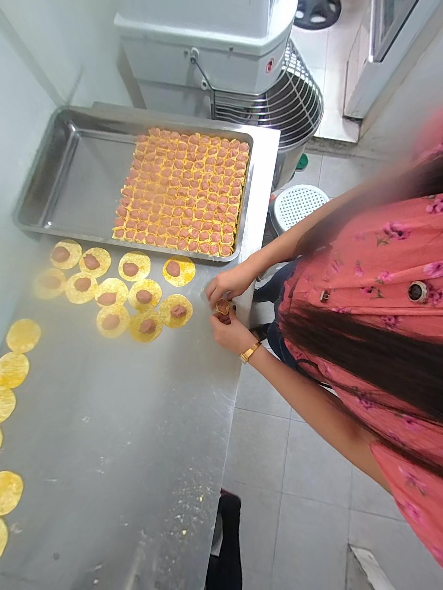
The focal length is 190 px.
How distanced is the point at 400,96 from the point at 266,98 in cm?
103.9

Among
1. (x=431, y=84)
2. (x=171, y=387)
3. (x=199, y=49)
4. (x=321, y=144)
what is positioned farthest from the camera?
(x=321, y=144)

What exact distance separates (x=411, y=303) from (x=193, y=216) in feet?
1.536

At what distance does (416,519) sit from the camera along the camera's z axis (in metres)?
0.151

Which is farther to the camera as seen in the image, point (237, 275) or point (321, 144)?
point (321, 144)

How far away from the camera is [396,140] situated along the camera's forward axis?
4.154 feet

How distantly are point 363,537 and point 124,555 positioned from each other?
1472 mm

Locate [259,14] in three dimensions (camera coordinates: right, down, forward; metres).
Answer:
(0.106, -0.789, 0.524)

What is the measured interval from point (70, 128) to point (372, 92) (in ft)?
5.838

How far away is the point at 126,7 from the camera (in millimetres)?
592

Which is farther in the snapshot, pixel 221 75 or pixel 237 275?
pixel 221 75

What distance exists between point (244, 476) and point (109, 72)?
196.8cm

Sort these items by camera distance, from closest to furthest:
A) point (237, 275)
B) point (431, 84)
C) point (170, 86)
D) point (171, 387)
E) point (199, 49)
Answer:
point (237, 275) → point (171, 387) → point (199, 49) → point (170, 86) → point (431, 84)

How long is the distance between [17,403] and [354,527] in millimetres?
1760

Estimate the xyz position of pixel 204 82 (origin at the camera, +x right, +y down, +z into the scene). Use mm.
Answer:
(-58, -720, 632)

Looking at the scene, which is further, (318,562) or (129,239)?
(318,562)

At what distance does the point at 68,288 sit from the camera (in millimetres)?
493

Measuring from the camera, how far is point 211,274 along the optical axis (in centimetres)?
50.1

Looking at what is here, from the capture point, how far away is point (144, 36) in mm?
557

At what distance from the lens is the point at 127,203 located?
0.505 meters

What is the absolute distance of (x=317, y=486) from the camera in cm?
109.6

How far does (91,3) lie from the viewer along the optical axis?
1.855 feet

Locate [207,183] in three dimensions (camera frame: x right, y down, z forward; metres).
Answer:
(-0.038, -0.305, 0.511)
